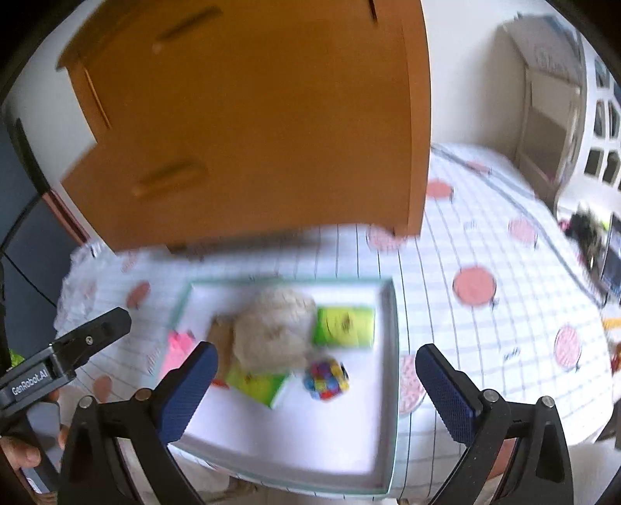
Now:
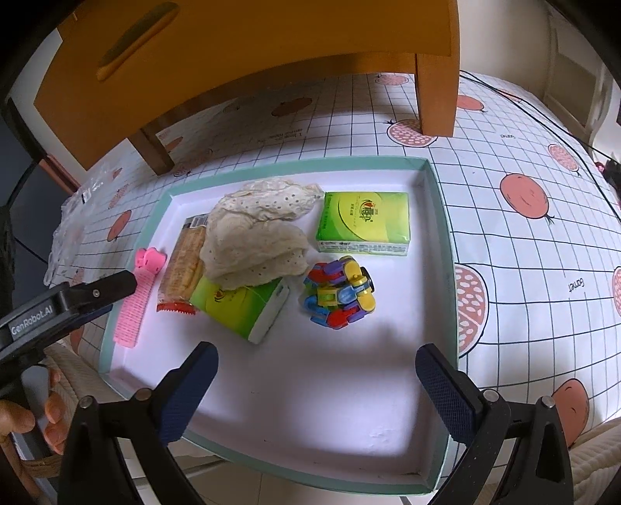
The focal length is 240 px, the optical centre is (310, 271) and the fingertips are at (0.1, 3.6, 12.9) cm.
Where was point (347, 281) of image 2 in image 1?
[332, 375]
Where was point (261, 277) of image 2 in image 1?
[277, 368]
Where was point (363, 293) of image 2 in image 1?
[342, 382]
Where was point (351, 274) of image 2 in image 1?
[335, 371]
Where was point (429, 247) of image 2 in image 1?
[388, 341]
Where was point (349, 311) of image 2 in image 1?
[334, 392]
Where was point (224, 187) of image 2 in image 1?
[238, 286]
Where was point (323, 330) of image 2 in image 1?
[318, 402]
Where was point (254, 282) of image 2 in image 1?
[272, 371]
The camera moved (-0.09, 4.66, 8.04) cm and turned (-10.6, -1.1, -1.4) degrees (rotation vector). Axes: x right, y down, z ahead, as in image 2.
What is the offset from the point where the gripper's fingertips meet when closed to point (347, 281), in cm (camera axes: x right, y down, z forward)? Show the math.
Same point in image 1: (332, 375)
Lens distortion: too large to triangulate
Estimated depth ~ 14.3 cm
Right of the camera = (x - centre x) * depth / focal length = (347 - 310) * 14.3 / 240 = 2.2 cm
Down from the camera = (y - centre y) * depth / focal length = (281 - 271) * 14.3 / 240 = 0.6 cm
Offset = (right, down, depth) - fingertips = (2.2, 0.6, 14.3) - (0.1, 3.6, 12.9) = (2.1, -3.0, 1.4) cm
Is that point where the fingertips would close? no
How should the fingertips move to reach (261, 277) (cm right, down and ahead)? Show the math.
Same point in image 1: (277, 368)
Lens distortion: too large to triangulate
Estimated depth ~ 15.0 cm
Right of the camera = (x - centre x) * depth / focal length = (261 - 310) * 15.0 / 240 = -3.1 cm
Down from the camera = (y - centre y) * depth / focal length = (277 - 271) * 15.0 / 240 = 0.4 cm
Offset = (right, down, depth) - fingertips = (-3.1, 0.4, 15.0) - (0.1, 3.6, 12.9) = (-3.2, -3.2, 2.1) cm
Is that point where the fingertips would close? no
